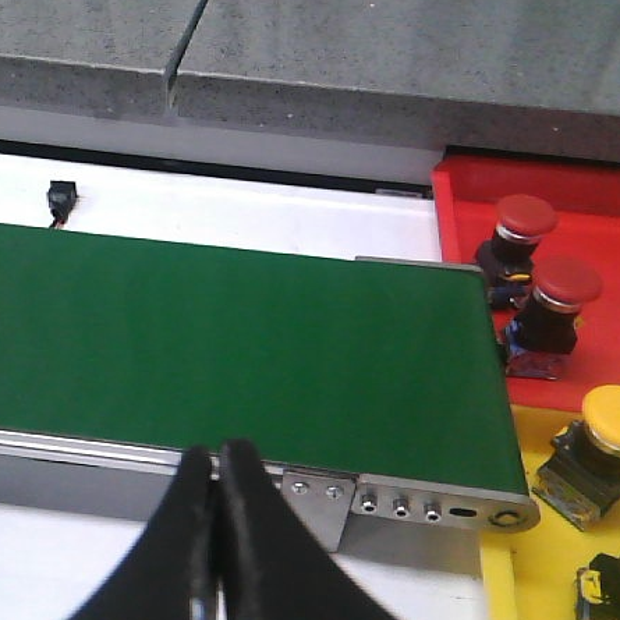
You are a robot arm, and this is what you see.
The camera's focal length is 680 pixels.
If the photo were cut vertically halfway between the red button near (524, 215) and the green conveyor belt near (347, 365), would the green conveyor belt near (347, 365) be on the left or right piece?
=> Left.
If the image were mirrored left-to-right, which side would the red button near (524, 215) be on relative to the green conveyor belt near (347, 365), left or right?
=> Left.
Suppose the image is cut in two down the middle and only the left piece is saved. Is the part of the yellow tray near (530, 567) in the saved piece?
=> No.
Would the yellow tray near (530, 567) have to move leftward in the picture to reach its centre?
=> Yes.
